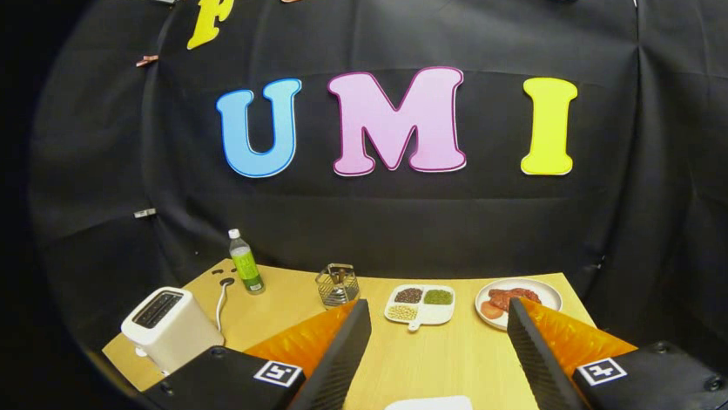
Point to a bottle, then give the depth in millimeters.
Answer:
(246, 263), 735 millimeters

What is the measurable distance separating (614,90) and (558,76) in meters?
0.21

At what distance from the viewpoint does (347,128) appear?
29.49 inches

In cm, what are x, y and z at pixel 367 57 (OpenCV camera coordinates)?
(-1.5, -45.1, 67.9)

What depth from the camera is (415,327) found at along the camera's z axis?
0.55 meters

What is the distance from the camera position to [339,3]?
2.130ft

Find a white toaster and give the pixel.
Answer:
(170, 328)

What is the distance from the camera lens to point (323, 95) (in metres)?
0.74

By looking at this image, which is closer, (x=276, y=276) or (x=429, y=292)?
(x=429, y=292)

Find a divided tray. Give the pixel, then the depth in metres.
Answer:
(420, 304), 0.623 metres

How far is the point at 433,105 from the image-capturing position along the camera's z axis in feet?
2.21

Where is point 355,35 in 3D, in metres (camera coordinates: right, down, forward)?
(-0.059, -0.532, 0.669)

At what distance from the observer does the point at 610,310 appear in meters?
0.68

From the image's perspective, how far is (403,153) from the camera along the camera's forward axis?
0.73m

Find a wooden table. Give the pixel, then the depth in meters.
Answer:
[447,361], 0.442 meters

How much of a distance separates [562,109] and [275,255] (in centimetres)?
104.0

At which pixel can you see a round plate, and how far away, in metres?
(502, 299), 0.553 metres

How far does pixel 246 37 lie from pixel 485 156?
89.9cm

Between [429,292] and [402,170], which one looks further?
[402,170]

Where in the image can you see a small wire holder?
(337, 284)

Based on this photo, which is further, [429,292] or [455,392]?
[429,292]

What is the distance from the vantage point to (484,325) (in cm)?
52.2

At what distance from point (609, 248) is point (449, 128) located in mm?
723
